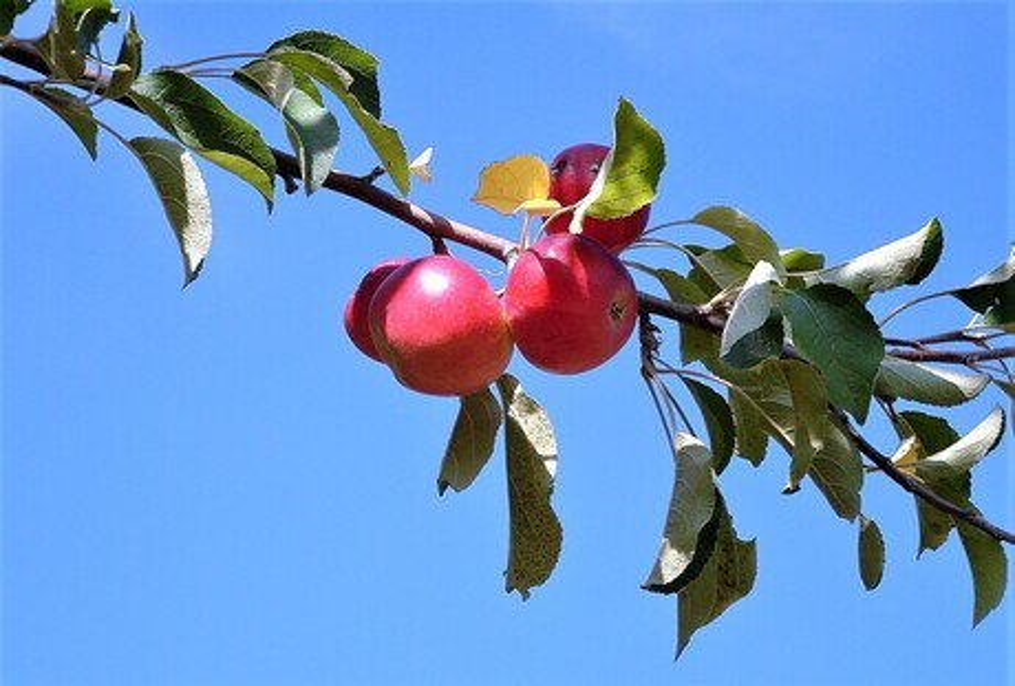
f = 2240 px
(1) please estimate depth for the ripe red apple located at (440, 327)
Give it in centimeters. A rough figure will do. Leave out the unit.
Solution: 86
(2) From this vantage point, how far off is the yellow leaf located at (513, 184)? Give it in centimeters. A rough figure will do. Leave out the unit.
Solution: 91
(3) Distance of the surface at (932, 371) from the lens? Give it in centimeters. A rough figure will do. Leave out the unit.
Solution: 98
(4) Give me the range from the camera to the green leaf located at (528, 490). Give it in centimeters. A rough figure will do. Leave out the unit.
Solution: 96
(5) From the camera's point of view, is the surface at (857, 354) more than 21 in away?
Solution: Yep.
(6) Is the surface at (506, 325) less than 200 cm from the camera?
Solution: Yep.
